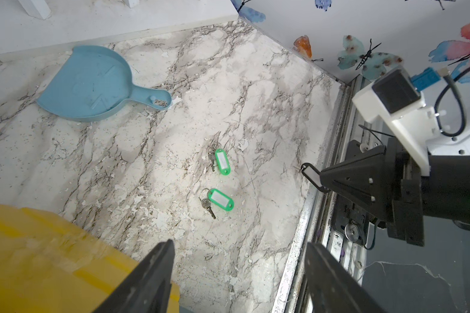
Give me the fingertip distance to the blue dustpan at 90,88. I'd put it at 39.1 cm.
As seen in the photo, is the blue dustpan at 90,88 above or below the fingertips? The blue dustpan at 90,88 appears above the fingertips in the photo.
